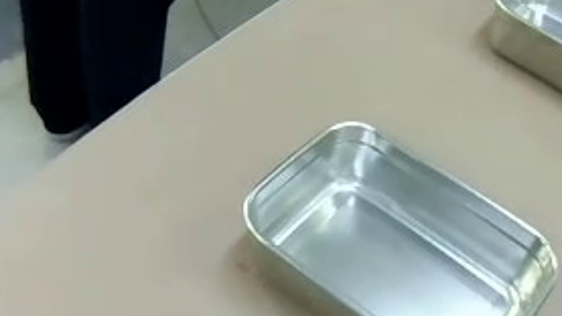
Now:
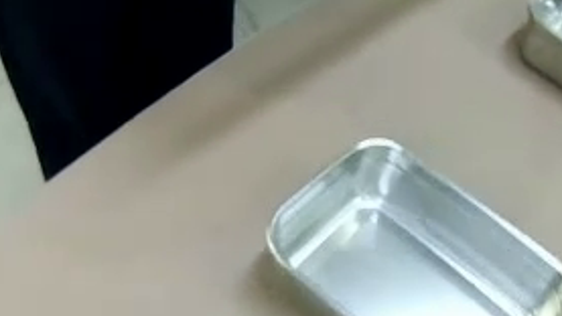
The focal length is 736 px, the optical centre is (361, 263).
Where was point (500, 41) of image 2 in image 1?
[468, 33]
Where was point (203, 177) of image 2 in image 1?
[181, 168]
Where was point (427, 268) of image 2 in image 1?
[407, 246]
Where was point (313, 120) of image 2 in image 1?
[287, 111]
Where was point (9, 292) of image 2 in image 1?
out of view
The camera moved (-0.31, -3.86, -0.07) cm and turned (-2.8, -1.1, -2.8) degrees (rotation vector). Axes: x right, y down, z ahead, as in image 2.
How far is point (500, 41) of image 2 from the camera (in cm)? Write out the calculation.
In image 1: (468, 33)
Lens distortion: too large to triangulate
Depth ~ 66.1 cm
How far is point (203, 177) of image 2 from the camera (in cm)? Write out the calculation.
In image 1: (181, 168)
Lens distortion: small
With the camera's turn undone = (181, 168) rotated by (2.8, 1.1, 2.8) degrees = (200, 123)
Shift in y = 123 - 177 = -54 px
Pixels from centre = 123 - 263 = -140 px
Depth = (focal length * move down - pixels from centre * move ahead) / shift = (736 * (-3.86) - (-140) * (-0.07)) / (-54) = (-2840.96 - 9.8) / (-54) = -2850.76 / (-54) = 52.8 cm
